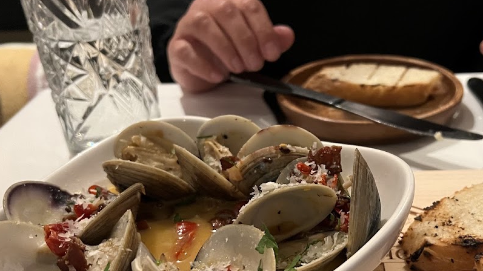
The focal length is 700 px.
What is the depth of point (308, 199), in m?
0.368
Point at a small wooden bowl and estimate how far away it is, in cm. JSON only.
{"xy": [357, 124], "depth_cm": 53.3}
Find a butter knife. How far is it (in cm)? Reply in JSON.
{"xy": [357, 109], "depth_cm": 55.1}
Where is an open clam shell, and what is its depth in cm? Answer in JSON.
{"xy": [30, 267], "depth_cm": 35.4}
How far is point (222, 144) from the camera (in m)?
0.435
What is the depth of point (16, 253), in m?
0.352
